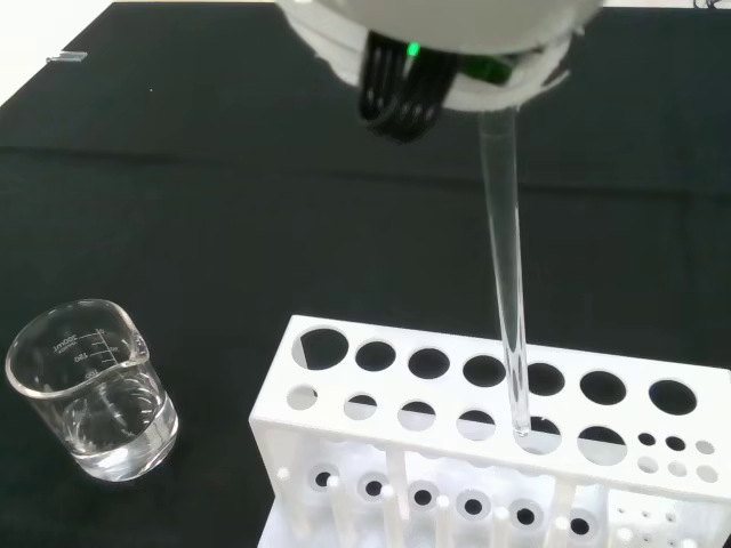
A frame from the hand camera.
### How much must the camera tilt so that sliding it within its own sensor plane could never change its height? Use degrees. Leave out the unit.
46

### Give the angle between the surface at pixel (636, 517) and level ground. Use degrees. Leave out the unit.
7

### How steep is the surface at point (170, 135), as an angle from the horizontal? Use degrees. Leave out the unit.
0

